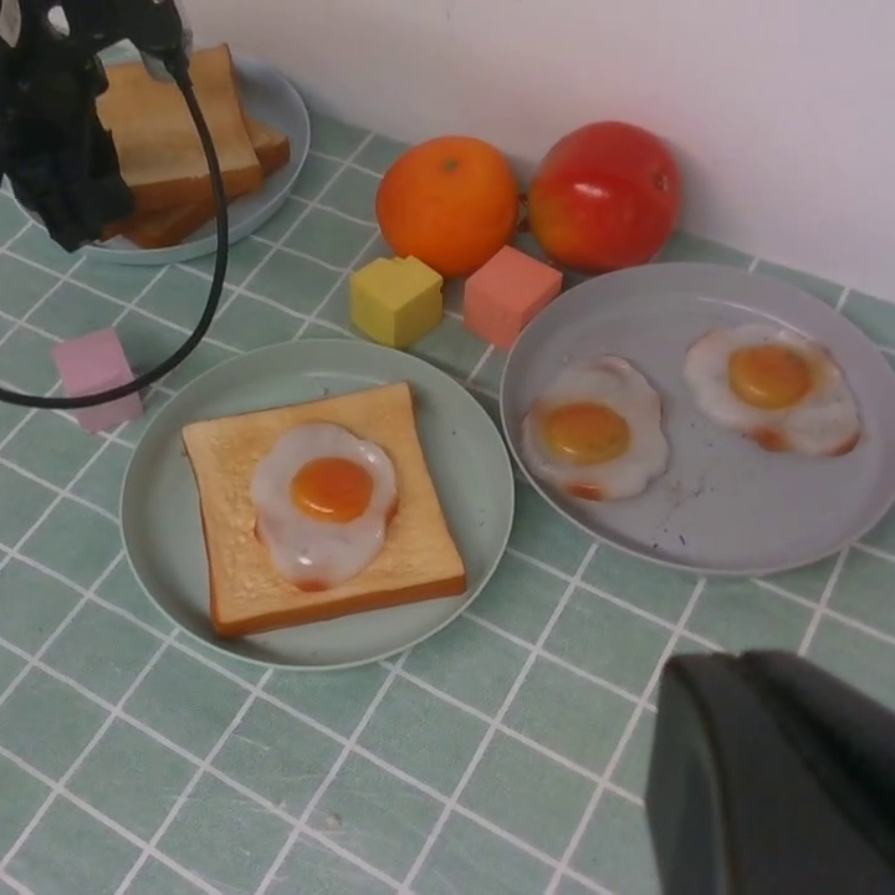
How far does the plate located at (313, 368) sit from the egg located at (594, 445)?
Somewhere around 14.9 centimeters.
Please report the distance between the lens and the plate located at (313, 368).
It's about 59.3 centimeters away.
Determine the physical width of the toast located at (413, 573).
Maybe 11.0 centimeters.
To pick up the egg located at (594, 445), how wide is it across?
7.1 centimeters, roughly.
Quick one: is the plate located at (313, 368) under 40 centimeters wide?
yes
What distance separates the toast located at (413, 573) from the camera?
I'd say 50.0 centimeters.
